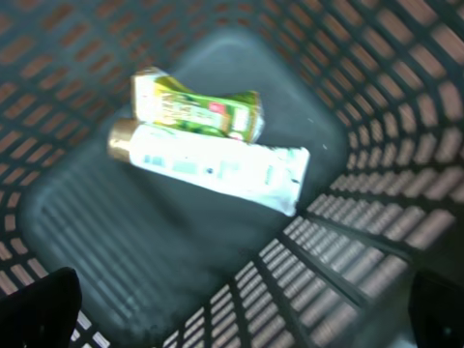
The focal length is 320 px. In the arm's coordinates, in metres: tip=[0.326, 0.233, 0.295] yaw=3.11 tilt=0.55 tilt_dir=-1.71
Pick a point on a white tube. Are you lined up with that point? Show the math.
White tube: pixel (251, 172)
Where the gripper would land: (222, 224)
Gap right in the picture ≈ 0.029 m
Gap up in the picture ≈ 0.058 m
Picture right, in the arm's axes = (cos(yaw), sin(yaw)) = (cos(3.11), sin(3.11)) = (-1.000, 0.032)
Picture up, in the arm's axes = (-sin(yaw), cos(yaw)) = (-0.032, -1.000)
Move = gap right × picture right + gap up × picture up = 0.029 × (-1.000, 0.032) + 0.058 × (-0.032, -1.000) = (-0.031, -0.057) m
New position = tip + move = (0.326, 0.233) + (-0.031, -0.057) = (0.295, 0.176) m
Length of the move = √((-0.031)² + (-0.057)²) = 0.065 m
Lined up (within 0.02 m)? 0.065 ≥ 0.02, so no
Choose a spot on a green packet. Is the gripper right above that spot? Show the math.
Green packet: pixel (225, 116)
Where the gripper would land: (222, 224)
Gap right in the picture ≈ 0.000 m
Gap up in the picture ≈ 0.112 m
Picture right, in the arm's axes = (cos(yaw), sin(yaw)) = (cos(3.11), sin(3.11)) = (-1.000, 0.032)
Picture up, in the arm's axes = (-sin(yaw), cos(yaw)) = (-0.032, -1.000)
Move = gap right × picture right + gap up × picture up = 0.000 × (-1.000, 0.032) + 0.112 × (-0.032, -1.000) = (-0.004, -0.112) m
New position = tip + move = (0.326, 0.233) + (-0.004, -0.112) = (0.322, 0.121) m
Length of the move = √((-0.004)² + (-0.112)²) = 0.112 m
Lined up (within 0.02 m)? 0.112 ≥ 0.02, so no
